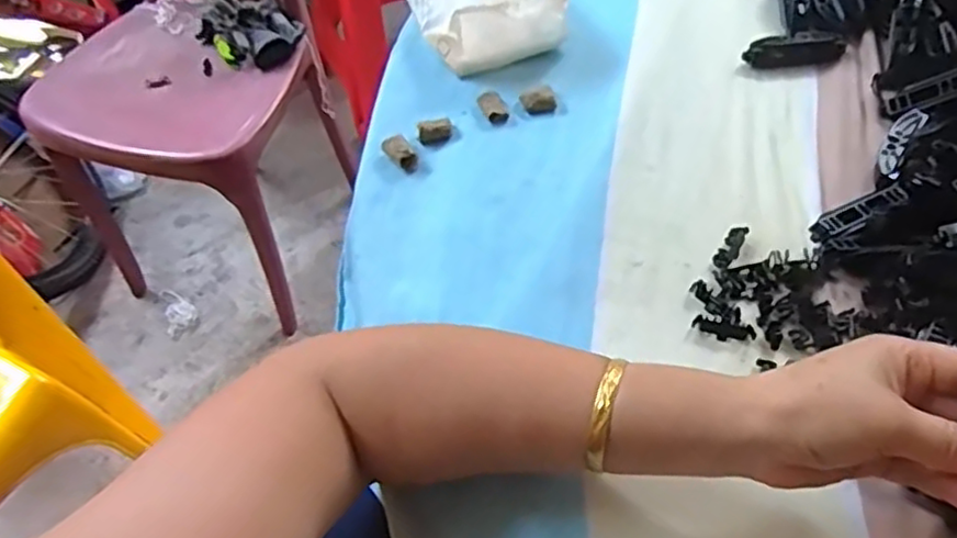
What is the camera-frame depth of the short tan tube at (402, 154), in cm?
48.4
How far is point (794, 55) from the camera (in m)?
0.536
